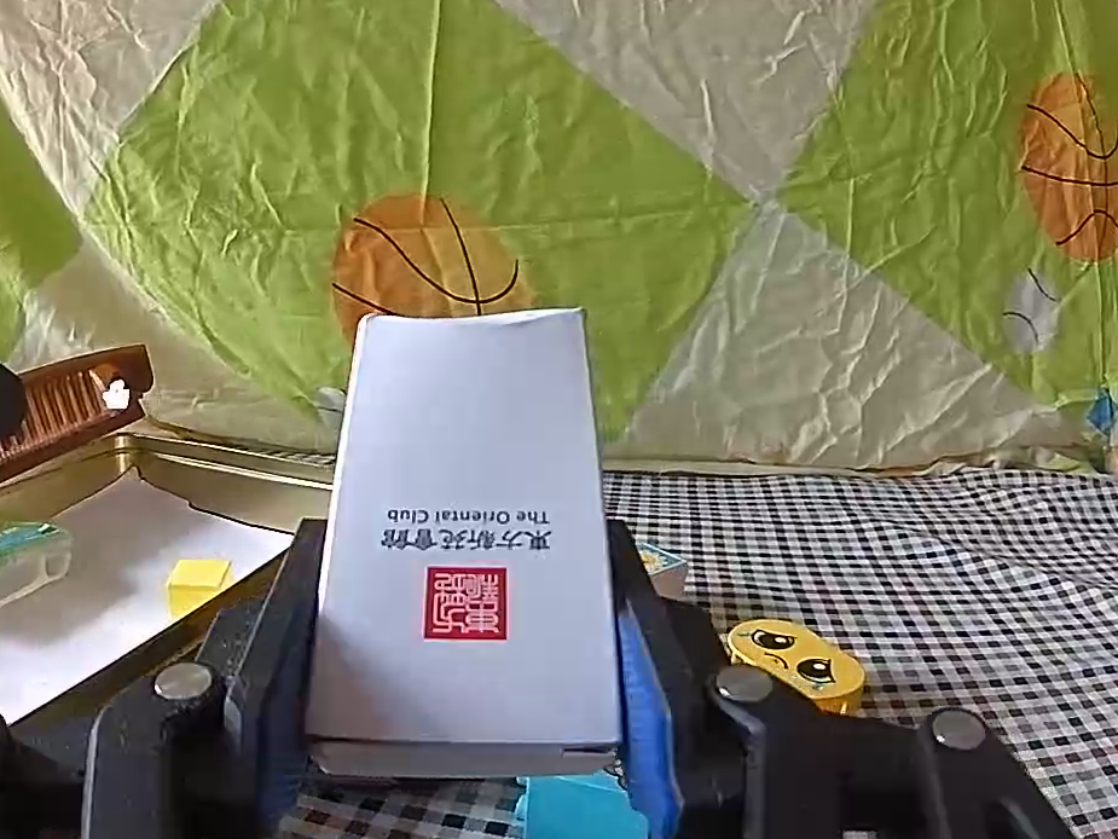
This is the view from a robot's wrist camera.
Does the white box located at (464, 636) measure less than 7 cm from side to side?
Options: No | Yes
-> Yes
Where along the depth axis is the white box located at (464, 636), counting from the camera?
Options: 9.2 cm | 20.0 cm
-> 9.2 cm
